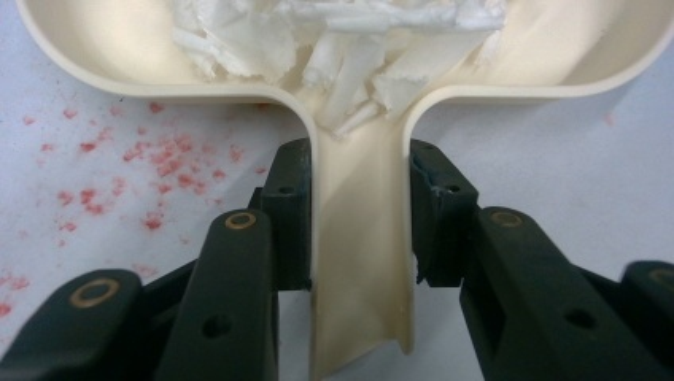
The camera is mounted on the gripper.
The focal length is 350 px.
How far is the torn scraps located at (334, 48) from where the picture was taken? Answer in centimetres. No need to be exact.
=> It's about 8 cm away.
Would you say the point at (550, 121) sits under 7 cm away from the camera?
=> No.
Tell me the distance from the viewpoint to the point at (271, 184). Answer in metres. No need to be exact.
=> About 0.07 m from the camera.
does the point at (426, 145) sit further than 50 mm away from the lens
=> Yes.
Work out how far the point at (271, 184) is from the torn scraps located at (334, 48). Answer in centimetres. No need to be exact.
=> They're about 4 cm apart.
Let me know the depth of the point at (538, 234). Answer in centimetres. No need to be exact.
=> About 6 cm from the camera.
